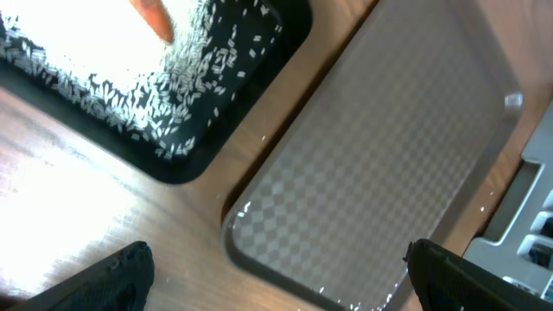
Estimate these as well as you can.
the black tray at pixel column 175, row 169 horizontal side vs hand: left
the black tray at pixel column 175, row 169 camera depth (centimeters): 23.8
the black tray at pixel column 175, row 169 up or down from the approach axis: down
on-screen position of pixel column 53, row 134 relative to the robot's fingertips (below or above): above
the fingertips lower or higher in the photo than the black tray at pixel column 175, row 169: lower
